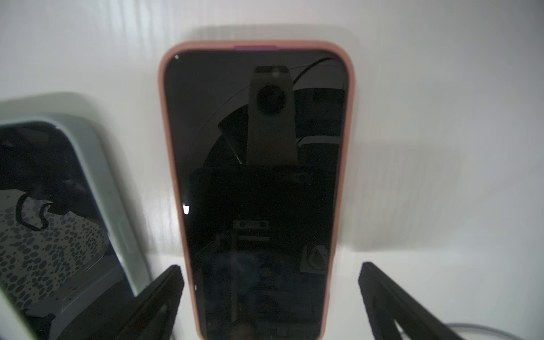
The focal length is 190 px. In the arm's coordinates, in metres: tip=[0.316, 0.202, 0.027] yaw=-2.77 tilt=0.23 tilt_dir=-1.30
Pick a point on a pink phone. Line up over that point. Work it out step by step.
Pink phone: at (255, 147)
Where the gripper would land: (270, 268)
Gap right in the image ≈ -0.007 m
Gap up in the image ≈ 0.060 m
Image right, in the arm's axes = (cos(yaw), sin(yaw)) = (cos(-2.77), sin(-2.77)) = (-0.932, -0.363)
Image up, in the arm's axes = (-sin(yaw), cos(yaw)) = (0.363, -0.932)
Move = gap right × image right + gap up × image up = -0.007 × (-0.932, -0.363) + 0.060 × (0.363, -0.932) = (0.028, -0.053) m
Target = tip + move = (0.316, 0.202) + (0.028, -0.053) = (0.344, 0.149) m
Length of the move = √(0.028² + (-0.053)²) = 0.060 m
Lined up to begin with (within 0.02 m)? 0.060 ≥ 0.02, so no
